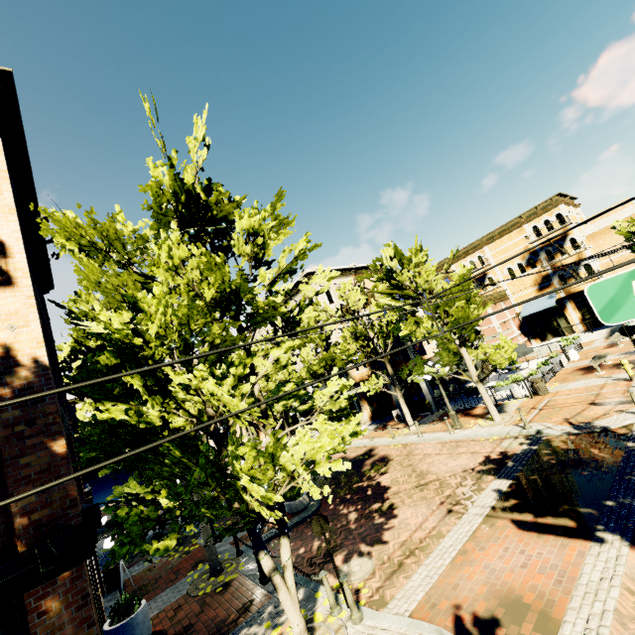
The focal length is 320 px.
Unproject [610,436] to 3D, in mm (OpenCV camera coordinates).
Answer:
(9631, 3895, 10430)

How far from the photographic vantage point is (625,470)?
842cm

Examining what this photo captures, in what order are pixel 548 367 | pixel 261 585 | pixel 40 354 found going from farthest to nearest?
1. pixel 548 367
2. pixel 261 585
3. pixel 40 354

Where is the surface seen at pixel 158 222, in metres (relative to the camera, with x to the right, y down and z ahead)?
(-3.40, -2.02, 6.78)

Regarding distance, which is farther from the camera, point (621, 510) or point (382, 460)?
point (382, 460)

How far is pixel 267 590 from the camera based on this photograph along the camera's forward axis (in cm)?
889

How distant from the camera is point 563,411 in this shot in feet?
44.7

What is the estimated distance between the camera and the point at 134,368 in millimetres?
5023

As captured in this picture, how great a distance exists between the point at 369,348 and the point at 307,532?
10.9 meters

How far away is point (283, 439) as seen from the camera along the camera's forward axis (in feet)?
27.9

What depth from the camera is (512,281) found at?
31.8 metres

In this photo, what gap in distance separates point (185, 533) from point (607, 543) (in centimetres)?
1753

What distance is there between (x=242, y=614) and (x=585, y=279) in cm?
1073

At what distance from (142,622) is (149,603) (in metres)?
2.64

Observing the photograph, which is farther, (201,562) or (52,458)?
(201,562)

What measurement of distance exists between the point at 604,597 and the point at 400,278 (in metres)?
12.5

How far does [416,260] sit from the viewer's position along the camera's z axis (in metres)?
14.4

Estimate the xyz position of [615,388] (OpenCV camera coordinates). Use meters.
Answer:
(13.15, 3.13, 14.00)

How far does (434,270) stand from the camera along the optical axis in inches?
585

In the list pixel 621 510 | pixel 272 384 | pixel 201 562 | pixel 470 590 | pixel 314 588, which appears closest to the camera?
pixel 470 590

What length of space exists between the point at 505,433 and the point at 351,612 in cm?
1023

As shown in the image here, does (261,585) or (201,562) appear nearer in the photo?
(261,585)

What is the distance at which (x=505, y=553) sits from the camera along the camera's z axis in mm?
7168
